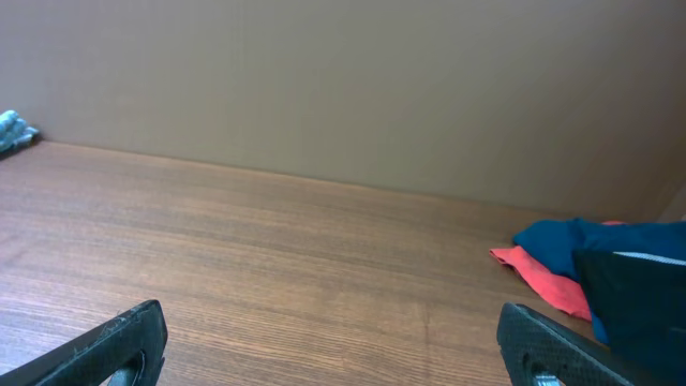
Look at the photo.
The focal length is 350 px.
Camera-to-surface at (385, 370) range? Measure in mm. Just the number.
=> 297
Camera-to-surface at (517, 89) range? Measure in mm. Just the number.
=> 523
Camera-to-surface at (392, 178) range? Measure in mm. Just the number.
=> 614
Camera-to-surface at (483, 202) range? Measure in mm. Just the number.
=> 616
